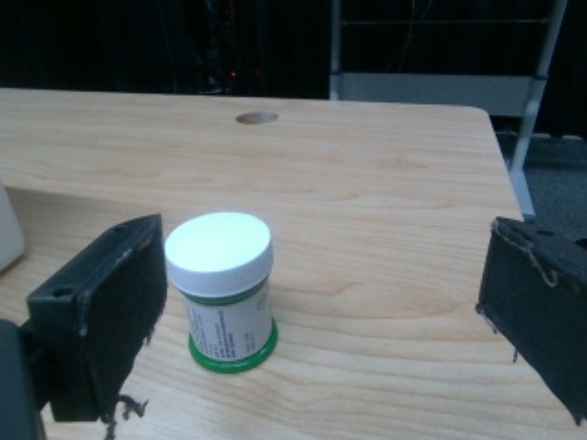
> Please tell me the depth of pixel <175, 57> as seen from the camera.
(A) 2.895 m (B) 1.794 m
(B)
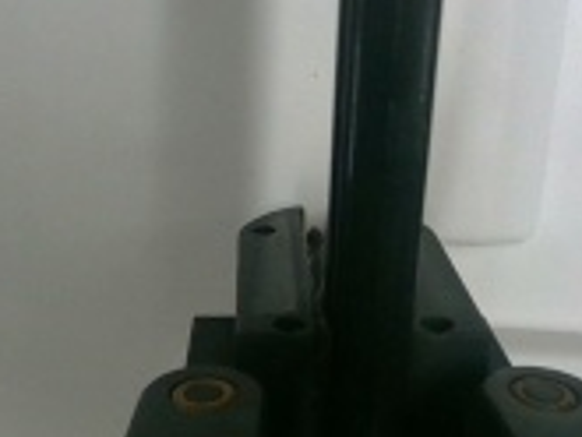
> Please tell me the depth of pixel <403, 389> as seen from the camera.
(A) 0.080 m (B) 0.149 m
(A)
